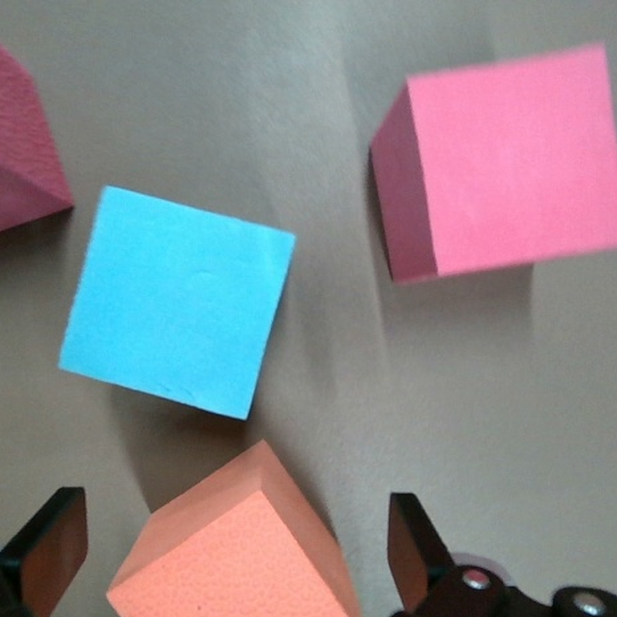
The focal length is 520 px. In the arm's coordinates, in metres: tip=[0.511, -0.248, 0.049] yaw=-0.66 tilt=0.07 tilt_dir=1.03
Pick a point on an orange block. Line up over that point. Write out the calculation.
Orange block: at (240, 565)
Going straight down, the gripper lands at: (238, 518)
Gap right in the picture: about 0.001 m
Gap up in the picture: about -0.012 m
Picture right, in the arm's axes = (cos(yaw), sin(yaw)) = (cos(-0.66), sin(-0.66)) = (0.790, -0.613)
Picture up, in the arm's axes = (-sin(yaw), cos(yaw)) = (0.613, 0.790)
Move = gap right * picture right + gap up * picture up = 0.001 * (0.790, -0.613) + (-0.012) * (0.613, 0.790) = (-0.007, -0.010) m
New position = tip + move = (0.511, -0.248) + (-0.007, -0.010) = (0.504, -0.258) m
Distance to move = sqrt((-0.007)^2 + (-0.010)^2) = 0.012 m
Lined up before the move (within 0.02 m)? 0.012 < 0.02, so yes
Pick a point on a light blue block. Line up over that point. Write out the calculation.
Light blue block: at (175, 303)
Going straight down, the gripper lands at: (238, 518)
Gap right in the picture: about -0.017 m
Gap up in the picture: about 0.069 m
Picture right, in the arm's axes = (cos(yaw), sin(yaw)) = (cos(-0.66), sin(-0.66)) = (0.790, -0.613)
Picture up, in the arm's axes = (-sin(yaw), cos(yaw)) = (0.613, 0.790)
Move = gap right * picture right + gap up * picture up = -0.017 * (0.790, -0.613) + 0.069 * (0.613, 0.790) = (0.029, 0.065) m
New position = tip + move = (0.511, -0.248) + (0.029, 0.065) = (0.540, -0.183) m
Distance to move = sqrt(0.029^2 + 0.065^2) = 0.071 m
Lined up before the move (within 0.02 m)? 0.071 >= 0.02, so no
